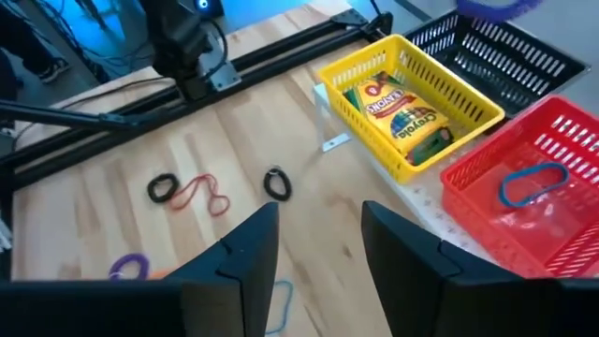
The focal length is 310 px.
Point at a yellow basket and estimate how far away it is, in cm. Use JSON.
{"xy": [391, 55], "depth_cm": 35.7}
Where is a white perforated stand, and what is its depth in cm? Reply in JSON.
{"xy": [418, 193], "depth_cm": 30.1}
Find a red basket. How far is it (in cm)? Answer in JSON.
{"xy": [539, 237], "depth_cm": 26.4}
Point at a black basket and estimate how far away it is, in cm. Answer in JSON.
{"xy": [517, 68], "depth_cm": 34.8}
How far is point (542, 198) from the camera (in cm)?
28.2
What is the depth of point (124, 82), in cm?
64.3
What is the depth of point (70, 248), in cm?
45.8
